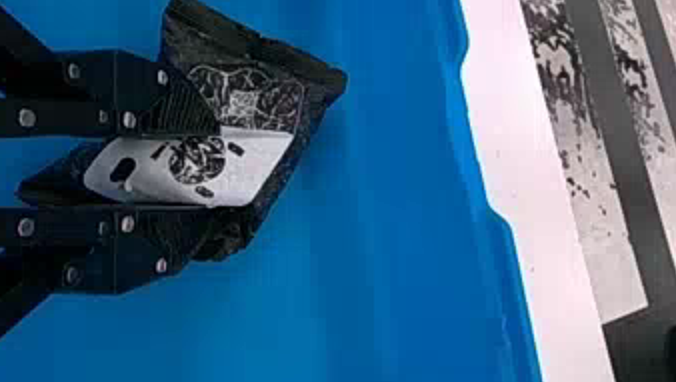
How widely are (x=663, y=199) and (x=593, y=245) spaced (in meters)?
0.666

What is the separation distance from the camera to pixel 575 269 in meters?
0.313

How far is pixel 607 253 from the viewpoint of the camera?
1635mm

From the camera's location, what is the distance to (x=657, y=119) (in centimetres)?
209.1

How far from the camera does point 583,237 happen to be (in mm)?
1578

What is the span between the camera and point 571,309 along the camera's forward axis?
0.979ft

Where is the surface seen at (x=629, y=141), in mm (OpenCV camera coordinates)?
(1322, -228, 1907)

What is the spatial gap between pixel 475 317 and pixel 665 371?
79.55 inches

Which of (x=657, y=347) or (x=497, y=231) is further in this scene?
(x=657, y=347)

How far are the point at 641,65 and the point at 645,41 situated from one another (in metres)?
0.206

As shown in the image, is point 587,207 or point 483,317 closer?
point 483,317

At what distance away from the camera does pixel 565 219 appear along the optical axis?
1.047ft

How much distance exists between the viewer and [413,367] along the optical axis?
21.9cm

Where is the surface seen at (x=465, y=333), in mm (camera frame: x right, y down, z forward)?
(57, 64, 196)

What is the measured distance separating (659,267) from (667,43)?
54.89 inches

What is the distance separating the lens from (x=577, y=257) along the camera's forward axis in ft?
1.040

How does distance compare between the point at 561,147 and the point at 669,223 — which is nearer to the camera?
the point at 561,147
